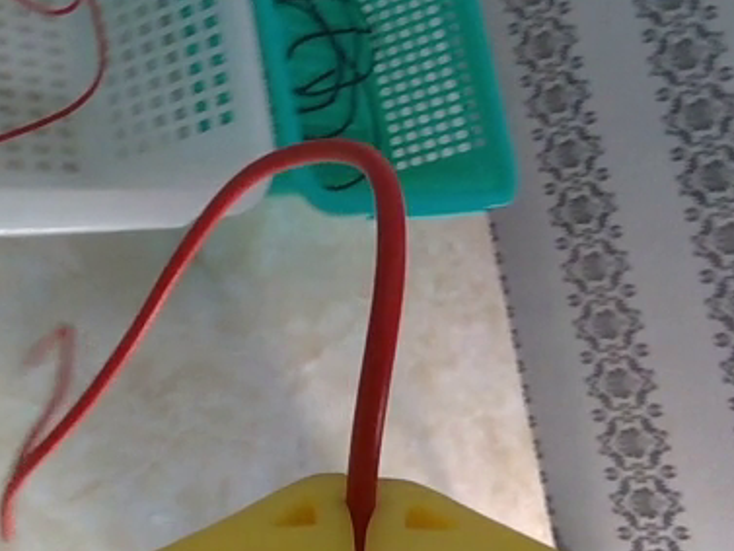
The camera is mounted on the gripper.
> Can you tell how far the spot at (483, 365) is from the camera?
Estimated at 28.2 inches.
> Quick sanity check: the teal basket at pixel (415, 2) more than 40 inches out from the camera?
No.
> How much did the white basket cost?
Can't tell from the photo.
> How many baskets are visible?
Two.
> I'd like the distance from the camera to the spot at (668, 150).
Its depth is about 28.9 inches.
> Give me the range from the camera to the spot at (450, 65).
24.1 inches from the camera.
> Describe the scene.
A yellow gripper holds a curved red wire above a pale marbled surface. Beyond it are a white basket with a red wire inside and a teal basket with thin dark wires inside. A grey surface with a dark ornamental pattern runs along the right side.
